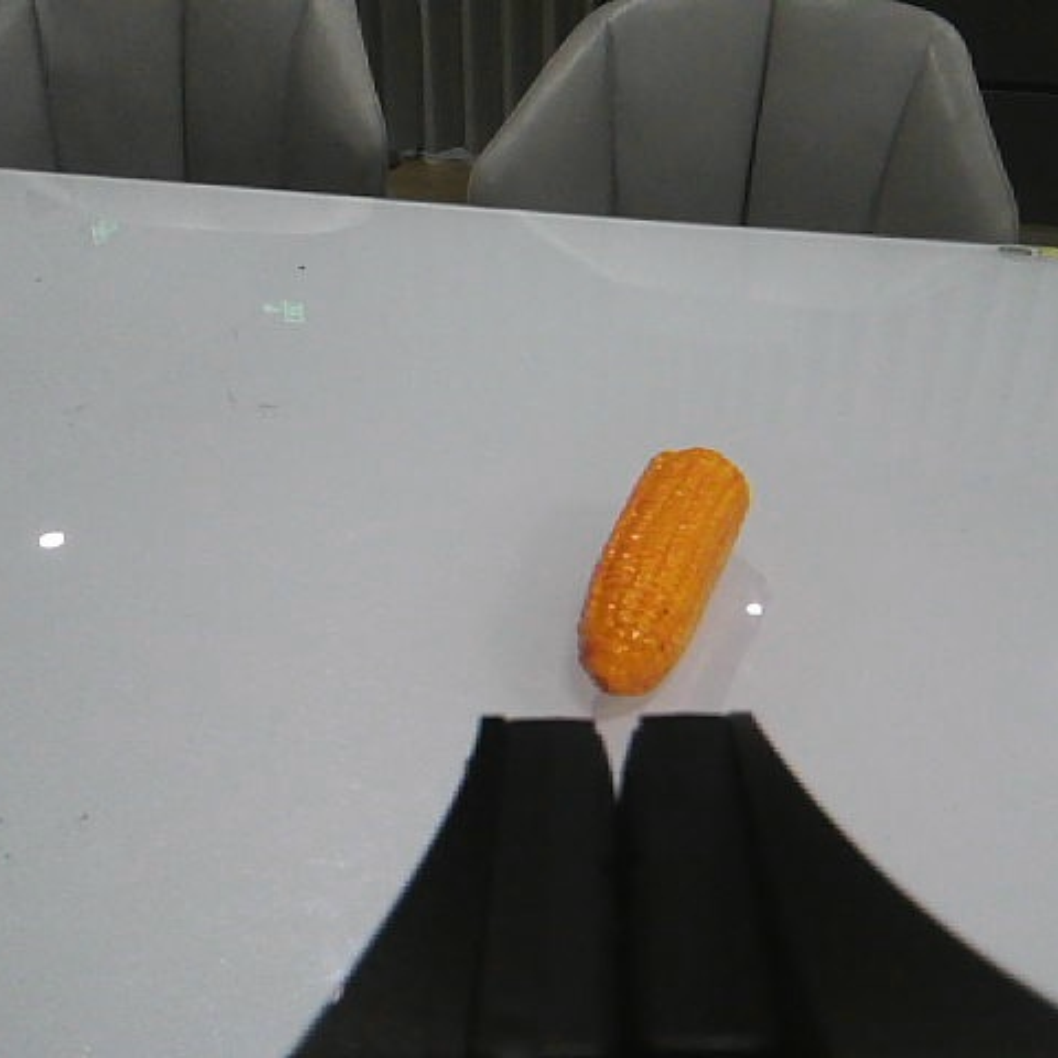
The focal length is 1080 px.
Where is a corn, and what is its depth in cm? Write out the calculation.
Position in the image: (664, 556)
Endpoints: (604, 546), (708, 593)
Span in pixels = sqrt((708 - 604)**2 + (593 - 546)**2) = 114 px
True span ~ 4.2 cm
Distance = focal length * true span / span in pixels = 1080 * 4.2 / 114 = 39.8 cm
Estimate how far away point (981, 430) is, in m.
0.57
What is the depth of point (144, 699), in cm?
36.8
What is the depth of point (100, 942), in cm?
28.9
